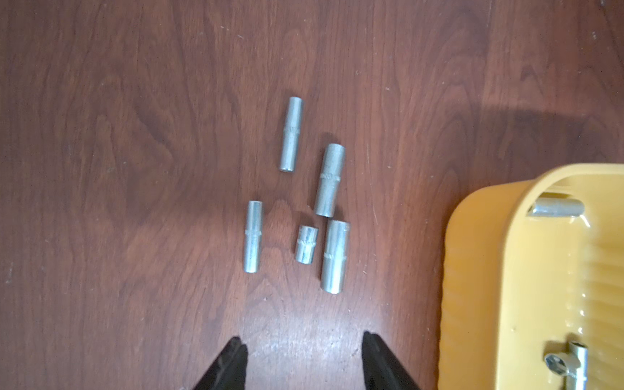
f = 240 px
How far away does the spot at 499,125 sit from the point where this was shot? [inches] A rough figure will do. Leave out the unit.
8
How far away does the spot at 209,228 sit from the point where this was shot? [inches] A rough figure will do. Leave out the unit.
7
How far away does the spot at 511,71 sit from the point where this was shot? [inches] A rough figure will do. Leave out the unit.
8
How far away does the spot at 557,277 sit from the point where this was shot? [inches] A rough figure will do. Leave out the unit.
8
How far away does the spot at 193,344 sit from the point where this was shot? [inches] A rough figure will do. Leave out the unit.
7
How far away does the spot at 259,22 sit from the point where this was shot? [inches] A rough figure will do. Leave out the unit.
7
